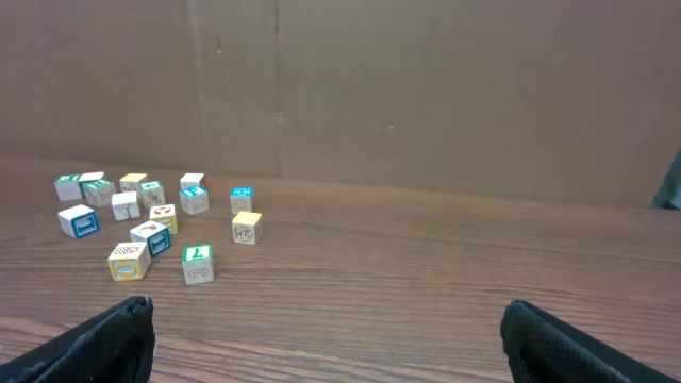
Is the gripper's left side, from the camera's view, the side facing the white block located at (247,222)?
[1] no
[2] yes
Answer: 2
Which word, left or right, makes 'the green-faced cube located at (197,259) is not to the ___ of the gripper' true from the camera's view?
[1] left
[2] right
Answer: 2
